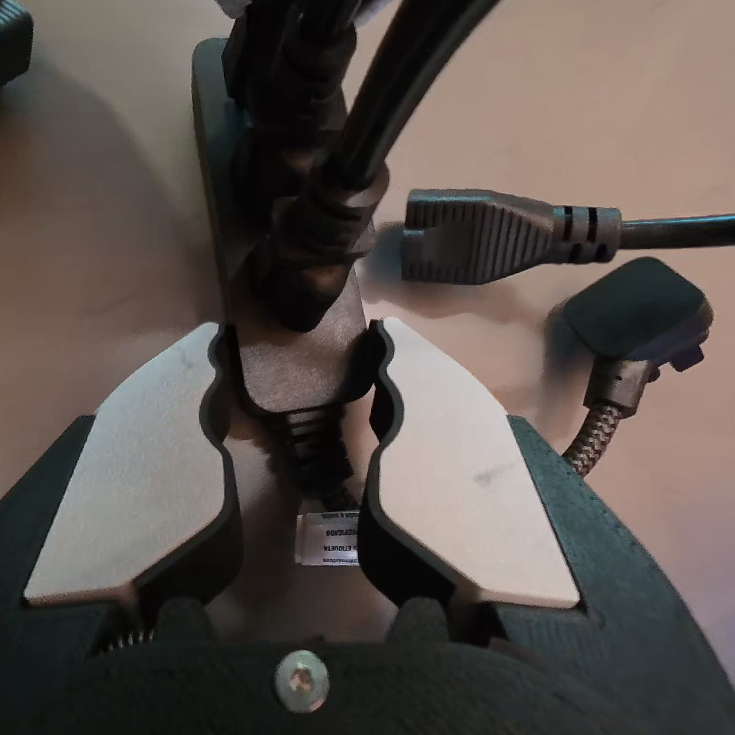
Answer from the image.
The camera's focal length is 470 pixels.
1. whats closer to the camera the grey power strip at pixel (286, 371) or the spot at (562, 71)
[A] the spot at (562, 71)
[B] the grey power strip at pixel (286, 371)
B
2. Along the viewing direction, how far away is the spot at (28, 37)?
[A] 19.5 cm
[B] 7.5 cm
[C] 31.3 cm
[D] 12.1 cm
D
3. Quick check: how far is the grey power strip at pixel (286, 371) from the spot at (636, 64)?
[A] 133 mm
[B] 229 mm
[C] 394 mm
B
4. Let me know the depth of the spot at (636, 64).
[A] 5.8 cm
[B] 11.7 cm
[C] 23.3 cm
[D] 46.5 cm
C
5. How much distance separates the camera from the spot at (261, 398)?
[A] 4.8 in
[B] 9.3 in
A
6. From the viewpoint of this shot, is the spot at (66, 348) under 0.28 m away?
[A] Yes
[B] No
A
